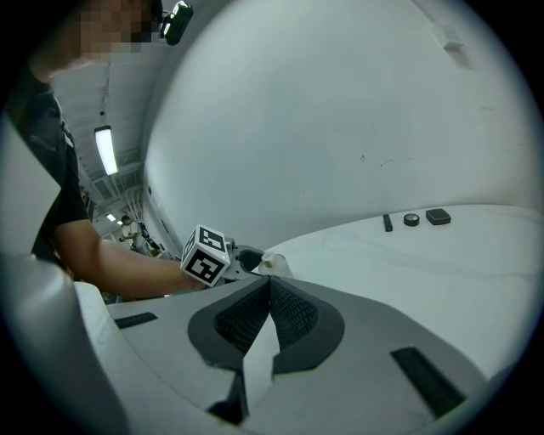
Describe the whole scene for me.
A fisheye view looks past a grey gripper with black textured fingers toward a white table against a pale wall. A person in a dark top, face pixelated, reaches in from the left near a cube with black-and-white markers. Three small dark objects sit in a row toward the back of the table.

The point at 270,263 is it farther from camera than the surface at 243,149?
No.

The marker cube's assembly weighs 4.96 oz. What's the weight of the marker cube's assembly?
4.96 oz

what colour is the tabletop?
White

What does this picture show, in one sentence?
A wide-angle gripper camera view of a white table with a few small items on it, and a person on the left with an arm next to a marker cube.

